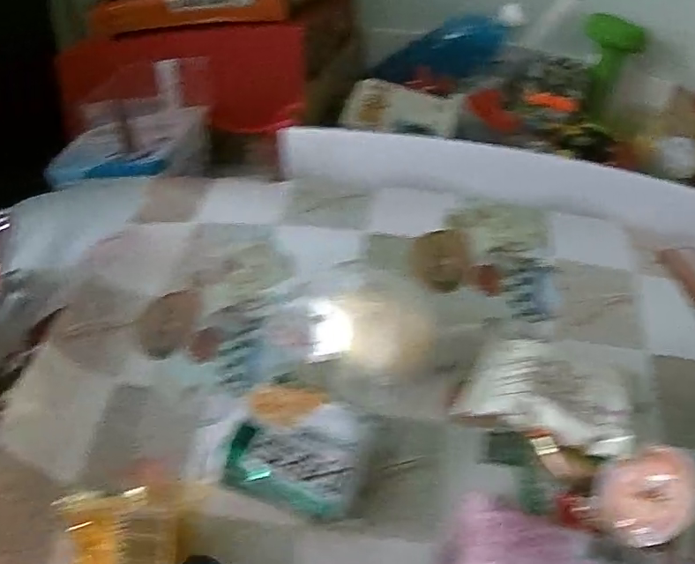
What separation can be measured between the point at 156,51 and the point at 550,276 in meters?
0.457

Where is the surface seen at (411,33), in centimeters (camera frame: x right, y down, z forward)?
(6.6, -32.4, 64.8)

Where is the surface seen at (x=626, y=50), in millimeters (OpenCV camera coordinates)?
(301, -290, 536)

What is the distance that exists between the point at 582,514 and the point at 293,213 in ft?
0.873

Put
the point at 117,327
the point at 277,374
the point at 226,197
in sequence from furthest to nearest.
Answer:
the point at 226,197 → the point at 117,327 → the point at 277,374

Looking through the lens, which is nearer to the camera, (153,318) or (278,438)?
(278,438)

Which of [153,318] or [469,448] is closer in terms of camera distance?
[469,448]

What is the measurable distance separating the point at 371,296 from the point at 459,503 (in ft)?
0.351

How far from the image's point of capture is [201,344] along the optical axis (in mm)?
307

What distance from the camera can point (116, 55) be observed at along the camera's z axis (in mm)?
526

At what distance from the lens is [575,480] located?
22.0 centimetres

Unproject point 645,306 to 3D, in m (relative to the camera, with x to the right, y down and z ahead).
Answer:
(0.192, 0.009, 0.317)

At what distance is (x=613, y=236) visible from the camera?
364 millimetres

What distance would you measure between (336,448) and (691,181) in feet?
1.414

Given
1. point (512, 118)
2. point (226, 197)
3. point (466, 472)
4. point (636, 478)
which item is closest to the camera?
point (636, 478)

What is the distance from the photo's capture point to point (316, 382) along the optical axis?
28.5cm

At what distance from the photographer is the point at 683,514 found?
0.178 meters

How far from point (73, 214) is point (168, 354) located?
0.209m

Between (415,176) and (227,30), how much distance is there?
0.260 m

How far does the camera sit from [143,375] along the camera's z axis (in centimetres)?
29.2

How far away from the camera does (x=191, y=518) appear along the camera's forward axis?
230 millimetres

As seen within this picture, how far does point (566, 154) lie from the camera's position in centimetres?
51.7

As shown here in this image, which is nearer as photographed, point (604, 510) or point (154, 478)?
point (604, 510)
